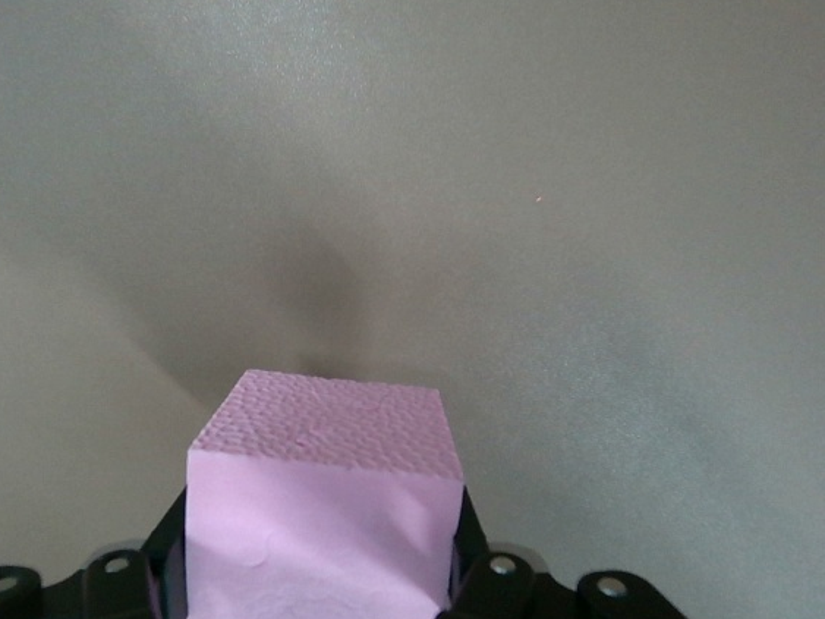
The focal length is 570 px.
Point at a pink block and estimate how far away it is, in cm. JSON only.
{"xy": [324, 483], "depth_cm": 12.3}
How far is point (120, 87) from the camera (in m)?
0.211
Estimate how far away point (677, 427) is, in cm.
23.6
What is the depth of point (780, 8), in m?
0.196
